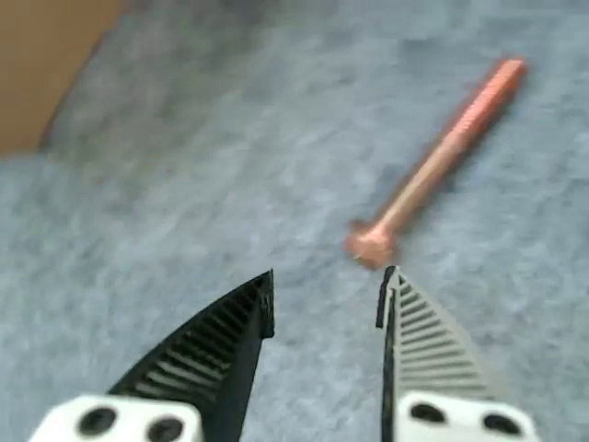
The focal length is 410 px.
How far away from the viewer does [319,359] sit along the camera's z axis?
15.5 centimetres

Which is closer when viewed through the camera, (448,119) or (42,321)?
(448,119)

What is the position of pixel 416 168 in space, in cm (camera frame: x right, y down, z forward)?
(3.9, -1.7, 13.2)

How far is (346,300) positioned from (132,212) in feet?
0.268

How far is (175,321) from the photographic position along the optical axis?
157 millimetres

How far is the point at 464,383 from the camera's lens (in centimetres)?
8.2

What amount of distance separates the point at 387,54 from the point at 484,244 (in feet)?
0.224

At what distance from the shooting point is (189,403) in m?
0.079

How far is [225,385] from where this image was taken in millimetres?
85

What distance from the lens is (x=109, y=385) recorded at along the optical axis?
0.169 metres

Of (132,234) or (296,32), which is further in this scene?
(132,234)

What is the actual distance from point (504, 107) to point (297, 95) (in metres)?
0.062

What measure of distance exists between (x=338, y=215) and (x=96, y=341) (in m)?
0.108

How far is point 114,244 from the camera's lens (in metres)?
0.151

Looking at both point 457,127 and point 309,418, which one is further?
point 309,418

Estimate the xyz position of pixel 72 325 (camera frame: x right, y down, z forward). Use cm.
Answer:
(-8.7, 4.1, 16.3)

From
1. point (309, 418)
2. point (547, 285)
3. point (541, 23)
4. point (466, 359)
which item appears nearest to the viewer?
point (466, 359)

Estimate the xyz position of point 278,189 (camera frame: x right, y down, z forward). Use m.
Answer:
(-0.005, -0.011, 0.139)

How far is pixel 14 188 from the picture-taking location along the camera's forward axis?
0.150 meters

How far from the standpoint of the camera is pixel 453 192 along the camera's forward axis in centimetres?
13.3

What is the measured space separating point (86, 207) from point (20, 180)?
0.085 ft

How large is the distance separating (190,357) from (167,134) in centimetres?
7.8

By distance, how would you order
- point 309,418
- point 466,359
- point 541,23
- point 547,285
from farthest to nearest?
point 309,418
point 547,285
point 541,23
point 466,359
